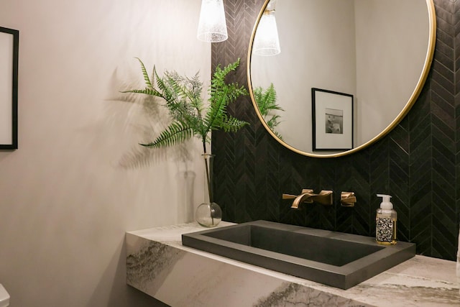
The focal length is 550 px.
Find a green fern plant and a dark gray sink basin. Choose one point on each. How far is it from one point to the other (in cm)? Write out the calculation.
Green fern plant: pixel (192, 108), depth ≈ 229.1 cm
Dark gray sink basin: pixel (302, 251), depth ≈ 197.9 cm
Offset across the image ≈ 67.8 cm
Depth offset = 229.1 - 197.9 = 31.2 cm
Straight-line distance = sqrt(offset across the image^2 + depth offset^2) = sqrt(67.8^2 + 31.2^2) = 74.6 cm
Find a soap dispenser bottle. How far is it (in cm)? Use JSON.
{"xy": [385, 222], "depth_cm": 178.1}
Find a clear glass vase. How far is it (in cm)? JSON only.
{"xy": [208, 205], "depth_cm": 222.5}
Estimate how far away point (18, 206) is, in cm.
195.0
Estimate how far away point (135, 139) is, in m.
2.24
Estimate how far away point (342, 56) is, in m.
1.98
